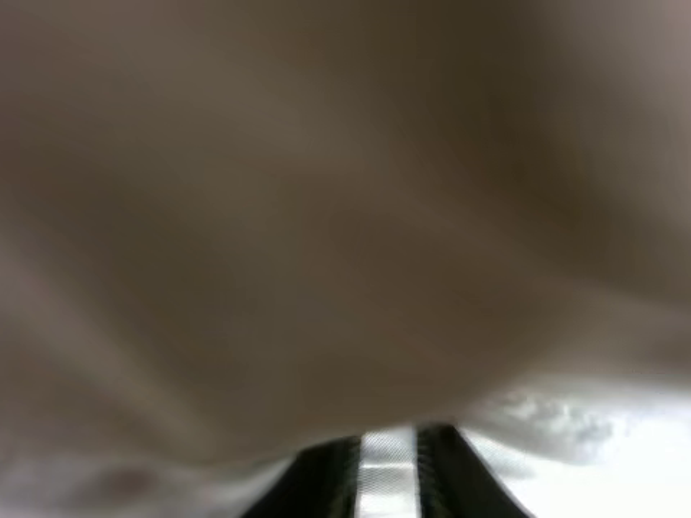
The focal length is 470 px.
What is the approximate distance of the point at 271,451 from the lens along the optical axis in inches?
4.51

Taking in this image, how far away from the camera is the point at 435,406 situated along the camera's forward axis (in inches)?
4.25

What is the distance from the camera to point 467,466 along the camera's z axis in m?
0.065

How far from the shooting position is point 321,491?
0.066 metres

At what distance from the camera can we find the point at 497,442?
0.112m

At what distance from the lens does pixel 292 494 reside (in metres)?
0.060
